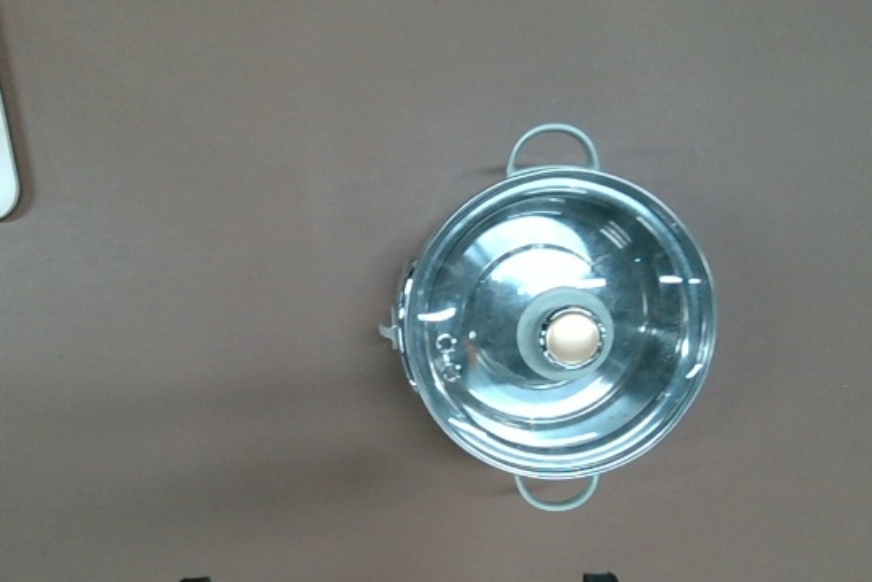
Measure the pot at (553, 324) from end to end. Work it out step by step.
Physical size ~ 24.6 cm
Edges: (456, 440), (665, 205)
Size in the image = sqrt((665 - 456)**2 + (440 - 205)**2) = 314 px
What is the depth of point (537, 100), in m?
0.580
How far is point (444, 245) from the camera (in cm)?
48.2
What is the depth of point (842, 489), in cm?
63.3
